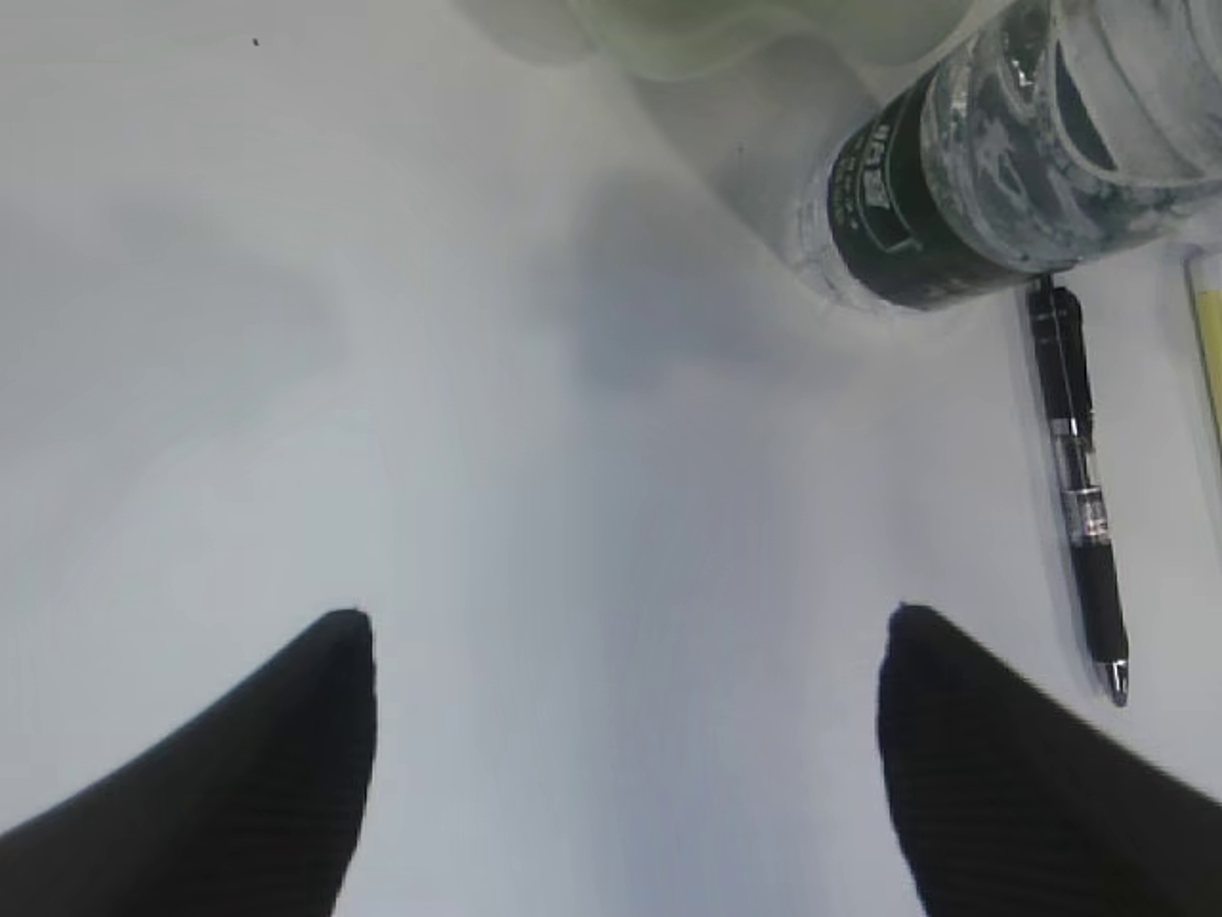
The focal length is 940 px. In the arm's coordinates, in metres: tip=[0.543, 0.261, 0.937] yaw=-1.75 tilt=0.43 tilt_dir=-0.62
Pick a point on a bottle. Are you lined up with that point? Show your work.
Bottle: pixel (1058, 142)
Spot straight below the gripper: (517, 545)
Offset right in the picture ≈ 0.088 m
Offset up in the picture ≈ 0.086 m
Picture right, in the arm's axes = (cos(yaw), sin(yaw)) = (cos(-1.75), sin(-1.75)) = (-0.178, -0.984)
Picture up, in the arm's axes = (-sin(yaw), cos(yaw)) = (0.984, -0.178)
Move = offset right × picture right + offset up × picture up = 0.088 × (-0.178, -0.984) + 0.086 × (0.984, -0.178) = (0.069, -0.102) m
Target = tip + move = (0.543, 0.261) + (0.069, -0.102) = (0.612, 0.159) m
Length of the move = √(0.069² + (-0.102)²) = 0.123 m
Lined up (within 0.02 m)? 0.123 ≥ 0.02, so no
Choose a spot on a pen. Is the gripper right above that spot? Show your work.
Pen: pixel (1054, 310)
Spot straight below the gripper: (517, 545)
Offset right in the picture ≈ 0.172 m
Offset up in the picture ≈ 0.075 m
Picture right, in the arm's axes = (cos(yaw), sin(yaw)) = (cos(-1.75), sin(-1.75)) = (-0.178, -0.984)
Picture up, in the arm's axes = (-sin(yaw), cos(yaw)) = (0.984, -0.178)
Move = offset right × picture right + offset up × picture up = 0.172 × (-0.178, -0.984) + 0.075 × (0.984, -0.178) = (0.043, -0.183) m
Target = tip + move = (0.543, 0.261) + (0.043, -0.183) = (0.586, 0.078) m
Length of the move = √(0.043² + (-0.183)²) = 0.188 m
Lined up (within 0.02 m)? 0.188 ≥ 0.02, so no
